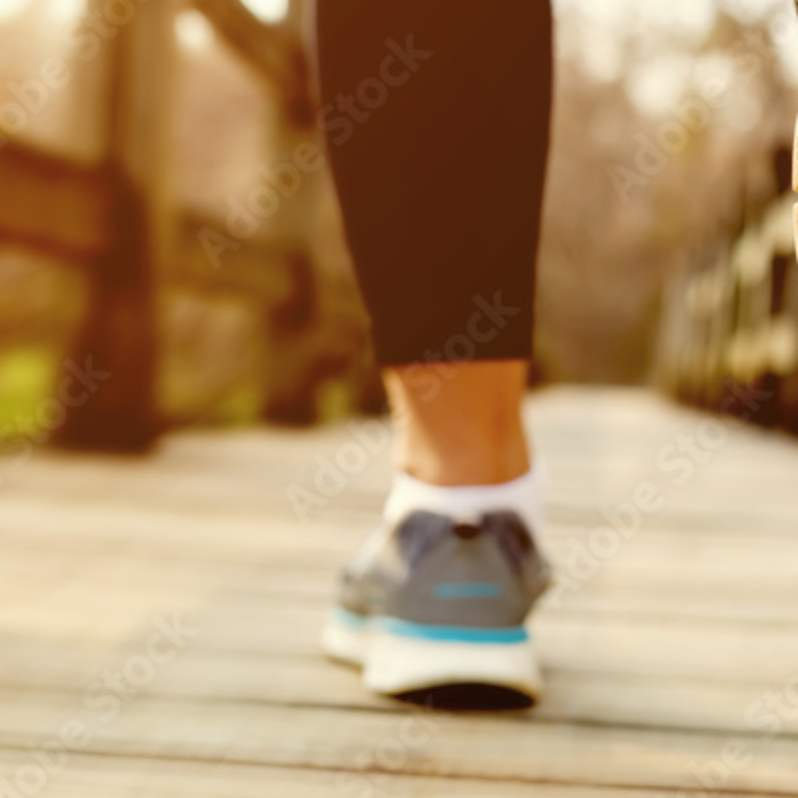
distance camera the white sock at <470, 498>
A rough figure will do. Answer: Approx. 98 centimetres.
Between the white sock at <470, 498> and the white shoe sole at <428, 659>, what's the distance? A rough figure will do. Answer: Approx. 9 centimetres.
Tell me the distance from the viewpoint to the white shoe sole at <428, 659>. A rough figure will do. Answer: Approx. 94 centimetres.
